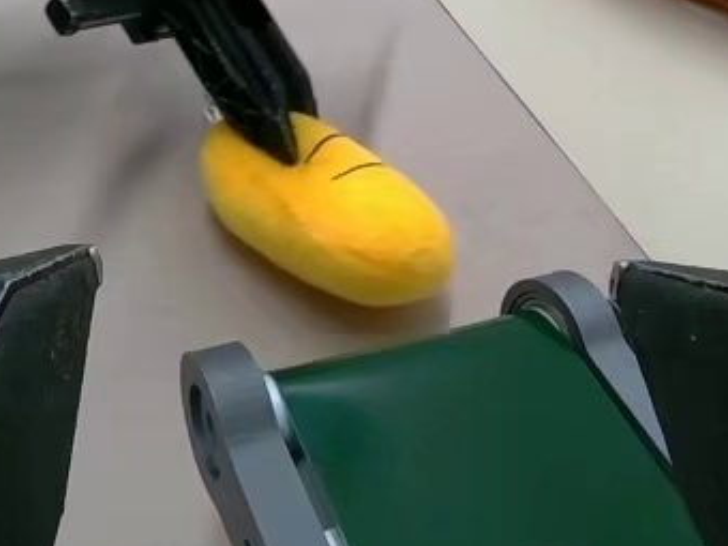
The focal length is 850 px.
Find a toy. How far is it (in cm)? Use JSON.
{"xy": [335, 219], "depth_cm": 27.3}
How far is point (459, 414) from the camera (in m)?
0.204
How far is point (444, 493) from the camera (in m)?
0.186
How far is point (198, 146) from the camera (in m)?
0.353
